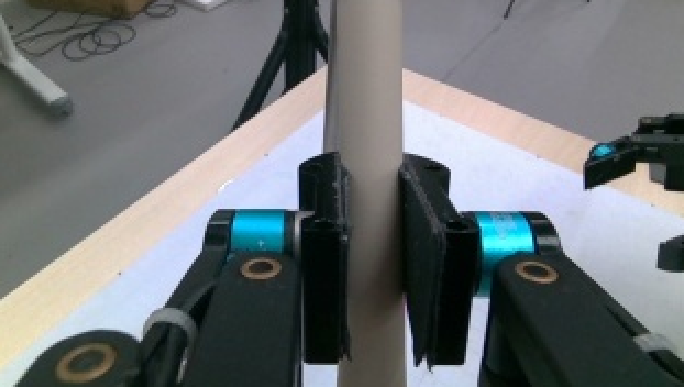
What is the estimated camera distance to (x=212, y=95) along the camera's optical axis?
167.7 cm

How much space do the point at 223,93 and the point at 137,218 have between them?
129.1cm

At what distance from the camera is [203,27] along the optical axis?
2.02 meters

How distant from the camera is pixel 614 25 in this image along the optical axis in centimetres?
231.6

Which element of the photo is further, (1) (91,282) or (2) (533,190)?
(2) (533,190)

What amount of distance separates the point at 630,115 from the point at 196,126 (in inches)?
61.41

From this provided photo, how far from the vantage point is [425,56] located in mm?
1994

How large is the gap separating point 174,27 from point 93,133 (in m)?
0.73

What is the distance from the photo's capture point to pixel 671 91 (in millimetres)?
1920

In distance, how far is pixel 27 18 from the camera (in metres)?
1.98

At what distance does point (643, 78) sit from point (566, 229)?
186.3 cm

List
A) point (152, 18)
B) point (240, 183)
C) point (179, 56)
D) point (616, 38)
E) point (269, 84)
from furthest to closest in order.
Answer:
point (616, 38) > point (152, 18) > point (179, 56) > point (269, 84) > point (240, 183)

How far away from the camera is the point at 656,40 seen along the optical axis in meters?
2.22

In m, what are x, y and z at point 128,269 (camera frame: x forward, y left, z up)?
(0.427, 0.193, -0.069)

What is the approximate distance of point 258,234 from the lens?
8.4cm

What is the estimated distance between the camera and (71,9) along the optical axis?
2051 mm

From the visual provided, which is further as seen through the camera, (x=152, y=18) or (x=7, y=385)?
(x=152, y=18)

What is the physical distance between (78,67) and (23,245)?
2.784 feet

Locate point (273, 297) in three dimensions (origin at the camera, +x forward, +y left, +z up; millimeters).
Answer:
(65, 9, -14)

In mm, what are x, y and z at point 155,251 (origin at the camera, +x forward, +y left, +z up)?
(441, 175, -54)

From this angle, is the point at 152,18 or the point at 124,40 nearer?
the point at 124,40

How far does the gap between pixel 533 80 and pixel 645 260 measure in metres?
1.59

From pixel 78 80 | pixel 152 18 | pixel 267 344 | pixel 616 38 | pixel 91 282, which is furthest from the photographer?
pixel 616 38
